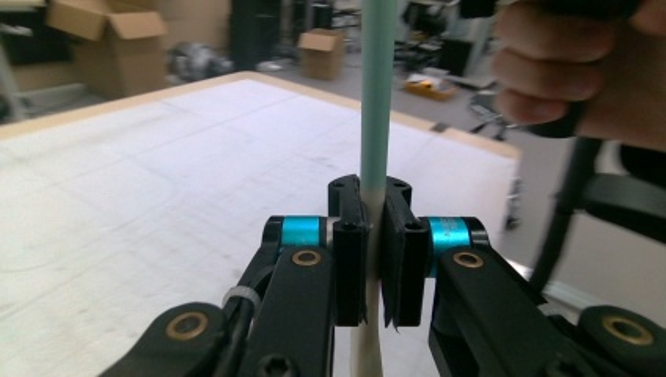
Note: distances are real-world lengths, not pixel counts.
| distance the spot at [283, 281] to the spot at [325, 36] | 2.994 m |
| farther of the spot at [30, 233] and the green handle @ [377, 95] | The spot at [30, 233] |
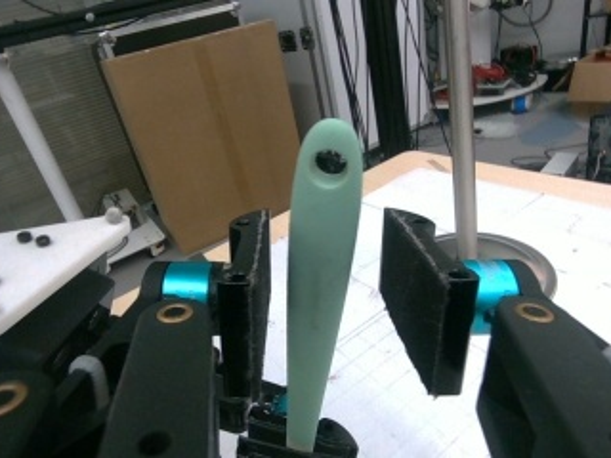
| distance the spot at [31, 218] to the tall thin pole @ [461, 123] | 2.505 m |
| farther of the tall thin pole @ [461, 123] and the spot at [569, 31] | The spot at [569, 31] |
